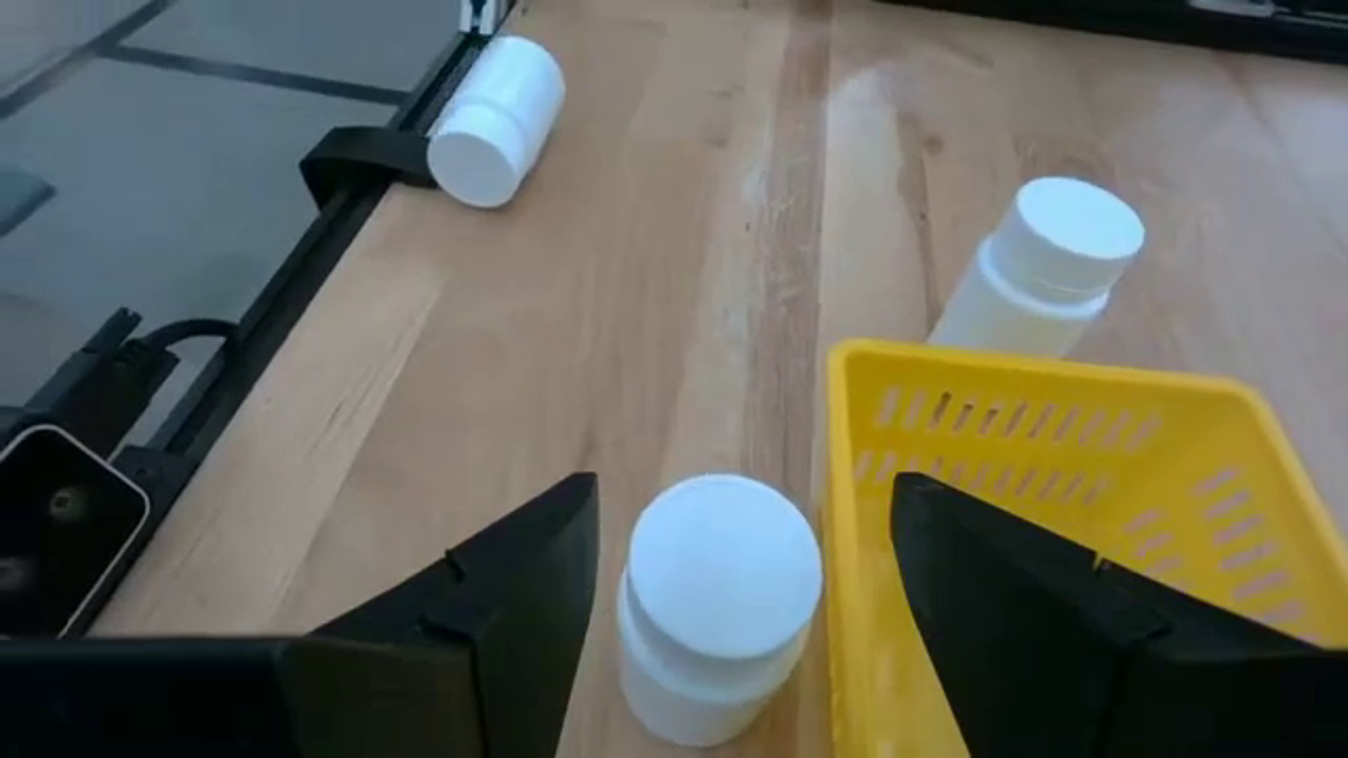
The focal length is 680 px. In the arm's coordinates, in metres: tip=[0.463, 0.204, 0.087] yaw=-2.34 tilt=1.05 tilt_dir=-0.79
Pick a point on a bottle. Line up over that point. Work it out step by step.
Bottle: at (1060, 249)
Where the gripper would land: (731, 551)
Gap right in the image ≈ 0.094 m
Gap up in the image ≈ 0.090 m
Image right, in the arm's axes = (cos(yaw), sin(yaw)) = (cos(-2.34), sin(-2.34)) = (-0.696, -0.718)
Image up, in the arm's axes = (-sin(yaw), cos(yaw)) = (0.718, -0.696)
Move = gap right × image right + gap up × image up = 0.094 × (-0.696, -0.718) + 0.090 × (0.718, -0.696) = (-0.001, -0.130) m
New position = tip + move = (0.463, 0.204) + (-0.001, -0.130) = (0.462, 0.074) m
Distance to move = √((-0.001)² + (-0.130)²) = 0.130 m
Lined up to begin with (within 0.02 m)? 0.130 ≥ 0.02, so no
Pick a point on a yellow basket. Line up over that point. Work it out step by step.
Yellow basket: at (1140, 460)
Where the gripper would land: (731, 551)
Gap right in the image ≈ 0.120 m
Gap up in the image ≈ 0.048 m
Image right, in the arm's axes = (cos(yaw), sin(yaw)) = (cos(-2.34), sin(-2.34)) = (-0.696, -0.718)
Image up, in the arm's axes = (-sin(yaw), cos(yaw)) = (0.718, -0.696)
Move = gap right × image right + gap up × image up = 0.120 × (-0.696, -0.718) + 0.048 × (0.718, -0.696) = (-0.049, -0.120) m
New position = tip + move = (0.463, 0.204) + (-0.049, -0.120) = (0.414, 0.084) m
Distance to move = √((-0.049)² + (-0.120)²) = 0.130 m
Lined up to begin with (within 0.02 m)? 0.130 ≥ 0.02, so no
